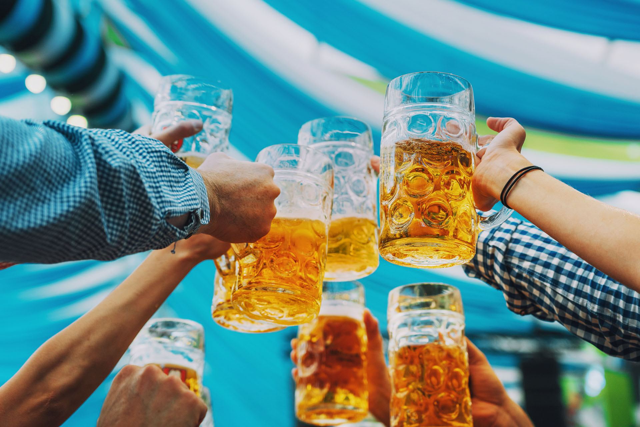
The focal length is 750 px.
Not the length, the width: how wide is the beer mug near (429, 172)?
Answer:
0.140 m
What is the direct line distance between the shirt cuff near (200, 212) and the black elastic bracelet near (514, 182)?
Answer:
0.326 m
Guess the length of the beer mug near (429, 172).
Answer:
0.200 m
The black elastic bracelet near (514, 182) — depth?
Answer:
0.778 m
